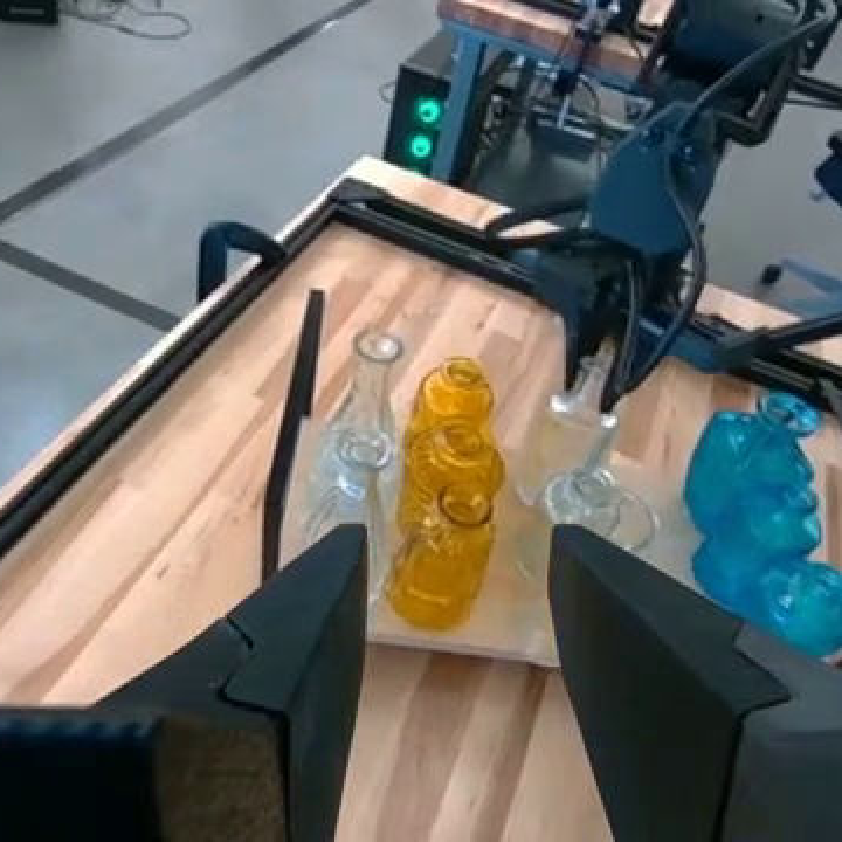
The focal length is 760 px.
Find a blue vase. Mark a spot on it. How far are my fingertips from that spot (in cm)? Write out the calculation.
Where the fingertips would meet: at (470, 559), depth ≈ 11.0 cm
Blue vase: at (747, 457), depth ≈ 59.0 cm
Ahead = object depth - fingertip depth = 59.0 - 11.0 = 48.0 cm
Right of the fingertips ≈ 26.1 cm
Down from the fingertips ≈ 0.5 cm
Distance = √(ahead² + right² + down²) = √(48.0² + 26.1² + 0.5²) = 54.6 cm
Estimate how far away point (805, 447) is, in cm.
83.3
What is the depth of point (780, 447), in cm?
58.8
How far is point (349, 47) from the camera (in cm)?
365.6
